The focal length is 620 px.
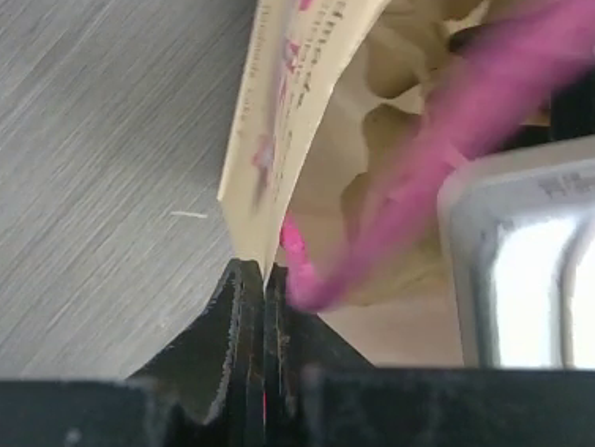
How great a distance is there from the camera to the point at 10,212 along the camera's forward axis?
1.263 feet

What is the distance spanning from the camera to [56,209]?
39.0 centimetres

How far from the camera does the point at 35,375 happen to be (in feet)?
1.38

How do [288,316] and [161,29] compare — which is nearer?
[288,316]

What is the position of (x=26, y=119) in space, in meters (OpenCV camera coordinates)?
(-0.167, -0.064, 0.371)

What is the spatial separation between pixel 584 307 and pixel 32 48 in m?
0.36

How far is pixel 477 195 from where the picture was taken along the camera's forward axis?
0.300 ft

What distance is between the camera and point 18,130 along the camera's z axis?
14.63 inches

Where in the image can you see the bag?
(289,81)

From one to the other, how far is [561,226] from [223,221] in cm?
34.5

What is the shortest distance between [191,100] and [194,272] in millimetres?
116

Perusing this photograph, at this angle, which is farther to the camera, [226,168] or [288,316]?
[226,168]

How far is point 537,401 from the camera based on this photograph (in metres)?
0.04

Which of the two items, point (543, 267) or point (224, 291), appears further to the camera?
point (224, 291)

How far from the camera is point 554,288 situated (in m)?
0.08

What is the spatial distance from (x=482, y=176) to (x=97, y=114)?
12.82 inches

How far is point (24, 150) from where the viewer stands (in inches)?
14.80

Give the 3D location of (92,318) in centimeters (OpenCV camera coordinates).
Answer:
(-13.9, 6.4, 41.6)
